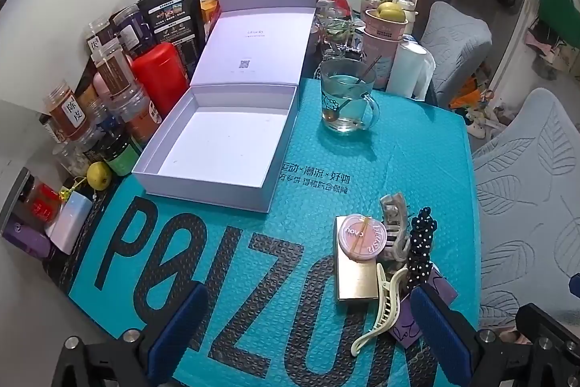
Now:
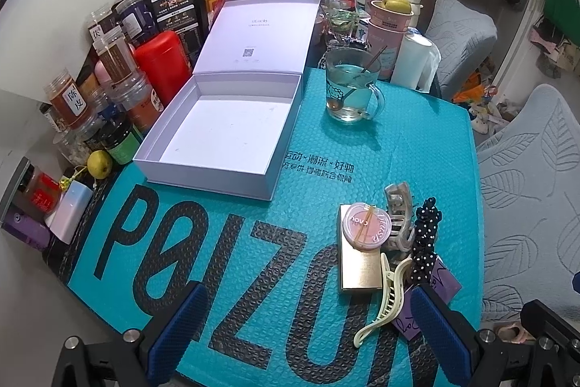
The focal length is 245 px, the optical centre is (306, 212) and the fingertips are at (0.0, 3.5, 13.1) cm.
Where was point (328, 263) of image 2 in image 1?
[325, 273]
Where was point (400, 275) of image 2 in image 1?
[396, 284]
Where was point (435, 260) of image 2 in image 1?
[431, 269]
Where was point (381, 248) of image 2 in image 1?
[376, 258]
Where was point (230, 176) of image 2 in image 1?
[227, 189]
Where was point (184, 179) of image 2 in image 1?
[182, 192]
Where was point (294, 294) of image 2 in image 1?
[291, 305]
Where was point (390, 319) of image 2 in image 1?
[386, 328]
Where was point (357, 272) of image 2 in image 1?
[353, 282]
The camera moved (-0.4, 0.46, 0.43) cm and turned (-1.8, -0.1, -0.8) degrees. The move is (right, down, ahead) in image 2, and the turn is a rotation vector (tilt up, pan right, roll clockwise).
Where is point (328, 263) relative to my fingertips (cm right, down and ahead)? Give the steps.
In image 1: (325, 273)
Lens distortion: small
Corrected for the turn = (325, 273) rotated by (1.8, 0.1, 0.8) degrees = (324, 265)
Shift in x = 324 - 328 = -4 px, too small to triangulate
Estimated depth: about 29.0 cm
Right of the camera = (x - centre x) * depth / focal length = (328 - 306) * 29.0 / 245 = 2.6 cm
Down from the camera = (y - centre y) * depth / focal length = (263 - 212) * 29.0 / 245 = 6.0 cm
From the fingertips = (right, down, depth) - fingertips = (2.6, 6.0, 29.0) - (0.0, 3.5, 13.1) = (2.6, 2.5, 15.9) cm
Between the fingers? no
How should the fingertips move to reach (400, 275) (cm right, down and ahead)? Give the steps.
In image 1: (396, 284)
Lens distortion: small
Corrected for the turn = (396, 284) rotated by (1.8, 0.1, 0.8) degrees = (395, 277)
Shift in x = 395 - 400 = -5 px, too small to triangulate
Estimated depth: about 24.1 cm
Right of the camera: about 10.0 cm
Down from the camera: about 6.7 cm
From the fingertips = (right, down, depth) - fingertips = (10.0, 6.7, 24.1) - (0.0, 3.5, 13.1) = (10.0, 3.2, 11.0) cm
Between the fingers? no
